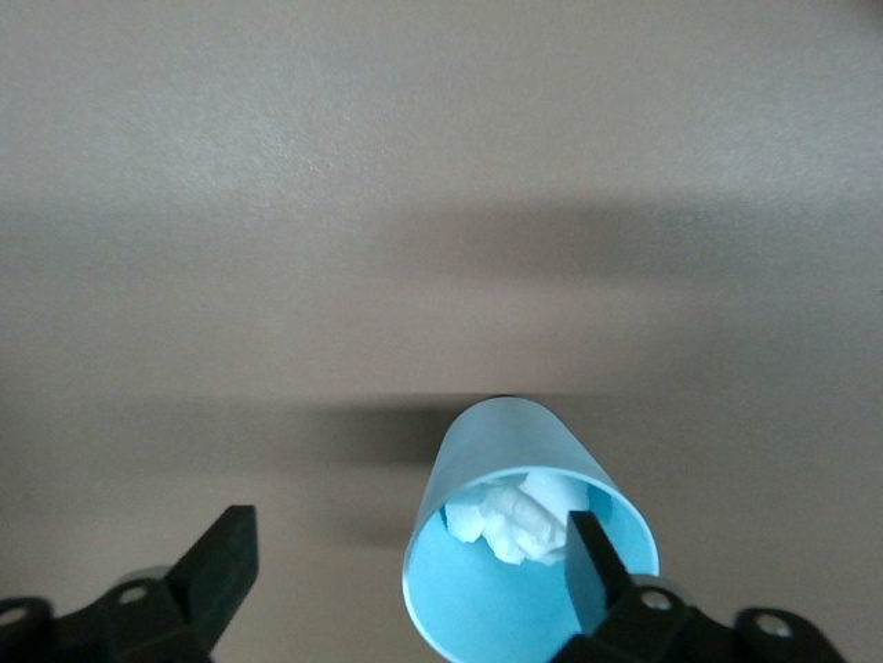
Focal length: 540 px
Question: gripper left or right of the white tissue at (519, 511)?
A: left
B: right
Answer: A: left

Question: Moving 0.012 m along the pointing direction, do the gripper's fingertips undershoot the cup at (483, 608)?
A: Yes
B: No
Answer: A: Yes

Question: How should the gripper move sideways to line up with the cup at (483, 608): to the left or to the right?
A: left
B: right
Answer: B: right

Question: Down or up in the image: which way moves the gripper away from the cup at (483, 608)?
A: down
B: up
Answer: B: up

